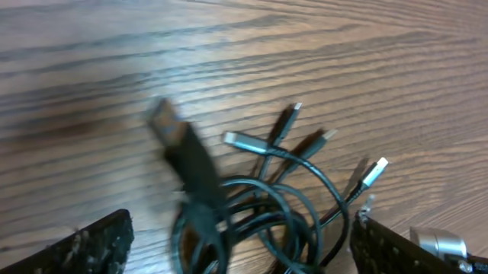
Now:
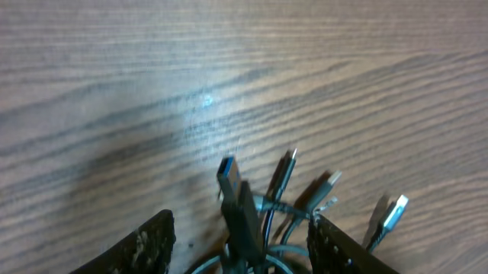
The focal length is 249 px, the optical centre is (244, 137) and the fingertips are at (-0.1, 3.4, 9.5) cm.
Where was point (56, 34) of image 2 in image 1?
out of view
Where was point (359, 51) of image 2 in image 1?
[369, 16]
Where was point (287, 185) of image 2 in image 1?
[287, 135]
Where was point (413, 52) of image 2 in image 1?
[415, 27]
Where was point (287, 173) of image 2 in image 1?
[288, 124]
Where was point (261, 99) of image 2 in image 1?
[273, 47]
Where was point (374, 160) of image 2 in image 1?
[364, 124]
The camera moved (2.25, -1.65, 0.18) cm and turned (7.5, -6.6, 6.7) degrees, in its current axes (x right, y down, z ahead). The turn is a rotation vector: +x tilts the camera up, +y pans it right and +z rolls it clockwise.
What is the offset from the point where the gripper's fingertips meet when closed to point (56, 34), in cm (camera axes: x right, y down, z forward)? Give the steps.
In image 1: out of view, so can't triangulate
Depth by eye ~ 13.6 cm
Right of the camera ~ -10.4 cm
Down from the camera ~ -5.7 cm
From the fingertips = (right, down, depth) - fingertips = (-10.4, -5.7, 13.6) - (-0.1, 3.4, 9.5) = (-10.3, -9.1, 4.1) cm
Would the fingertips close on that exact spot? no
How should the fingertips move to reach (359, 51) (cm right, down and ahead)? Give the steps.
In image 1: (369, 16)
Lens distortion: small
Corrected for the turn = (369, 16) rotated by (-7.5, 6.6, -6.7) degrees = (385, 33)
Shift in x = 385 - 359 = 26 px
Pixels from centre = 385 - 244 = 141 px
Depth = (focal length * move right - pixels from centre * move ahead) / shift = (249 * 2.25 - 141 * 0.18) / 26 = (560.25 - 25.38) / 26 = 534.87 / 26 = 20.6 cm
Right of the camera = (x - centre x) * depth / focal length = (359 - 244) * 20.6 / 249 = 9.5 cm
Down from the camera = (y - centre y) * depth / focal length = (51 - 137) * 20.6 / 249 = -7.1 cm
From the fingertips = (right, down, depth) - fingertips = (9.5, -7.1, 20.6) - (-0.1, 3.4, 9.5) = (9.6, -10.5, 11.1) cm
Would the fingertips close on that exact spot? no
